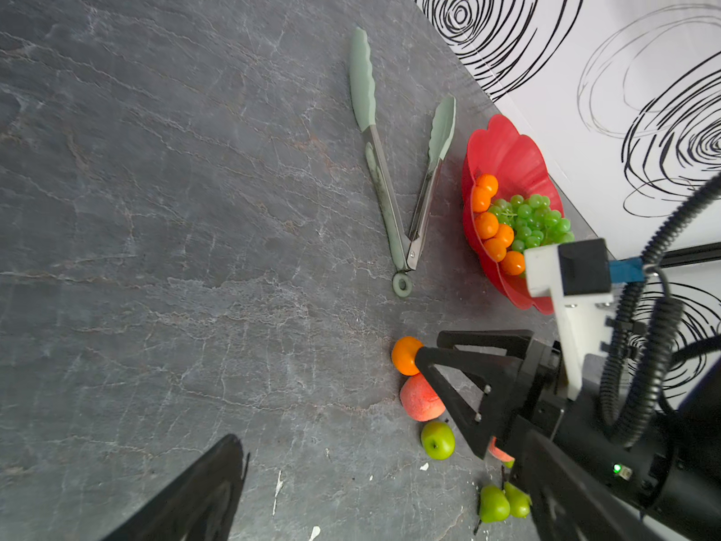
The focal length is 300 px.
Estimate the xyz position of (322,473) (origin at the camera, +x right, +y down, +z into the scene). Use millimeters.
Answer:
(-28, 148, 237)

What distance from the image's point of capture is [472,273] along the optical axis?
384 millimetres

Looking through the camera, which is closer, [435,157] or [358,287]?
[358,287]

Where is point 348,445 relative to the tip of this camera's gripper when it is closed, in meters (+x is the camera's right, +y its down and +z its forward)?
(-0.016, 0.085, 0.160)

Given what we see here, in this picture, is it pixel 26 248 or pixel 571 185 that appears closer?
pixel 26 248

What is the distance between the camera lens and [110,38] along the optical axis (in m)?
0.213

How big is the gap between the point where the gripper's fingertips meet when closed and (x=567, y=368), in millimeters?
149

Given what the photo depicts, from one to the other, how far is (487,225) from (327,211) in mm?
214

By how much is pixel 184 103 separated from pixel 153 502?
9.44 inches

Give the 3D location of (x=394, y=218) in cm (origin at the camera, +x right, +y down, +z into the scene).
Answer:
(3.5, -4.8, 30.0)

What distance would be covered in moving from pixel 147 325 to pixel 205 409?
0.061 meters

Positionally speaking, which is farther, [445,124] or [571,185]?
[571,185]

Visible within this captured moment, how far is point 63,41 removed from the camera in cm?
20.0

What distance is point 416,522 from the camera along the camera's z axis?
0.275m

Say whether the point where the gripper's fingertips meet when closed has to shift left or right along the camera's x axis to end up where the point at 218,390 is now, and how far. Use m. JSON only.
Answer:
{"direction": "left", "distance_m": 0.101}

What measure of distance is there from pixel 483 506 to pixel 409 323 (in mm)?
201

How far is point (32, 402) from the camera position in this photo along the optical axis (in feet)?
0.544

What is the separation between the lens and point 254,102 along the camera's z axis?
0.260 metres

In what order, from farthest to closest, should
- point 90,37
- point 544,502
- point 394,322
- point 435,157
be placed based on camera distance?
point 435,157 > point 394,322 > point 90,37 > point 544,502

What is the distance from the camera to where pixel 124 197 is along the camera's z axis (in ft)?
0.662

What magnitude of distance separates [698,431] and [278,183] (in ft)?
0.993

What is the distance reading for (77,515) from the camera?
0.167 meters

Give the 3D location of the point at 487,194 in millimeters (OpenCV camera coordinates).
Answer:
(167, -93, 383)

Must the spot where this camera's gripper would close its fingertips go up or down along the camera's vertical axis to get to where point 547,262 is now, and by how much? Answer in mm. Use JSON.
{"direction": "up", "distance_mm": 57}

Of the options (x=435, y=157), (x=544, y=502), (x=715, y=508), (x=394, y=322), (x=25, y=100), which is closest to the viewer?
(x=544, y=502)

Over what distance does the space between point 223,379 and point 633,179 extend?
79.7 centimetres

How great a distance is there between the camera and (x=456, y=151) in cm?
41.1
